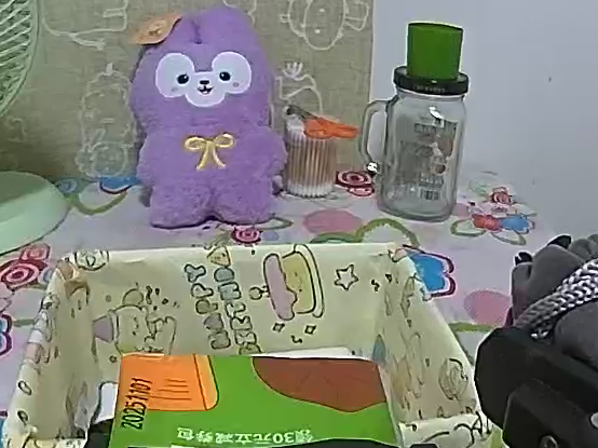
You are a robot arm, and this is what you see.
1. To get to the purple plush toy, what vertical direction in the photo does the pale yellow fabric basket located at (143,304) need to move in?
up
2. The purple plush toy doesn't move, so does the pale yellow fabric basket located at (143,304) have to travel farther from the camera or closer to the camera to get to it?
farther
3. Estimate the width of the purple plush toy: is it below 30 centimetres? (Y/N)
Y
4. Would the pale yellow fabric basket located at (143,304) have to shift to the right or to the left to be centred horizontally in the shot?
right
